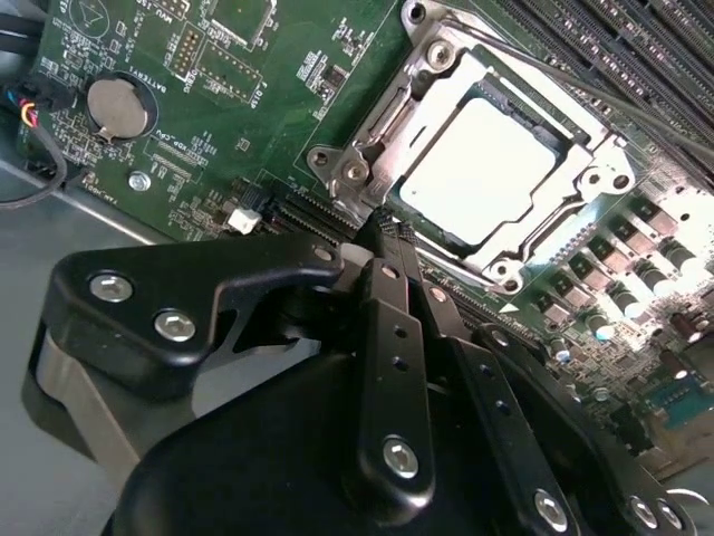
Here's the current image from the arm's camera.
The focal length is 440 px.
Question: Find the distance between the surface at 595,250 and the camera. (Unit: cm)
Answer: 17.5

Question: What's the camera depth reading for the surface at 320,265? (Unit: cm)
Answer: 10.6

Question: The surface at 527,40 closer than 6.7 centimetres to the lens? Return a boolean.
Answer: False

Question: Camera-wise, the surface at 618,86 or the surface at 681,238, which is closer?
Answer: surface at 618,86

